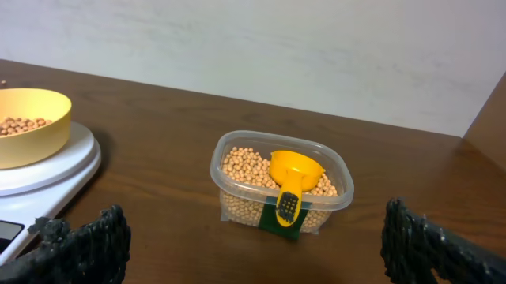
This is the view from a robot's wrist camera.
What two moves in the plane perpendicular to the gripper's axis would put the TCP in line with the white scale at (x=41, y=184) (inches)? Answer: Left: 8.5 in and down: 3.1 in
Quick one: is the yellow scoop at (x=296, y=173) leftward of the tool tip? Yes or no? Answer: No
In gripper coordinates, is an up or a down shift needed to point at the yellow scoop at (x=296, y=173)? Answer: Down
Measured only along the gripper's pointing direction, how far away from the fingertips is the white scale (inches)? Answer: 5.7 in
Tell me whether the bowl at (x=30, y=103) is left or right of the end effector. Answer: Left
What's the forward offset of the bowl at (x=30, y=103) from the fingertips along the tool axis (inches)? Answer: 9.3 in
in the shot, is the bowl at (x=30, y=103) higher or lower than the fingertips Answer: Higher
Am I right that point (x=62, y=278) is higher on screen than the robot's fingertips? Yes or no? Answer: No
